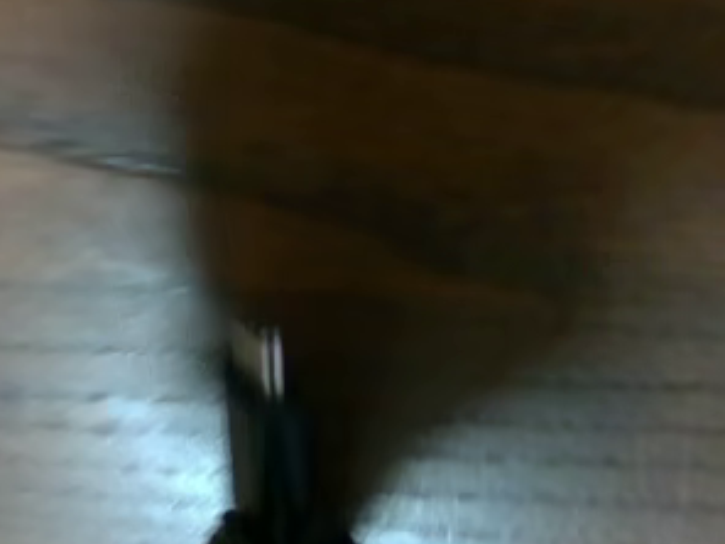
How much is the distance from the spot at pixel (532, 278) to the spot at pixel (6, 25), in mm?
Approximately 57 millimetres.
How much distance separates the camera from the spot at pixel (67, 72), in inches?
About 3.0 inches from the camera.
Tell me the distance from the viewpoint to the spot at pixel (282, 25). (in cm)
7.3 centimetres or so.
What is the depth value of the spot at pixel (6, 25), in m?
Looks like 0.074 metres.
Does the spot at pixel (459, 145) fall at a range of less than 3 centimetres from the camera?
nope
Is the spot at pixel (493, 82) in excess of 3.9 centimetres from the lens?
yep
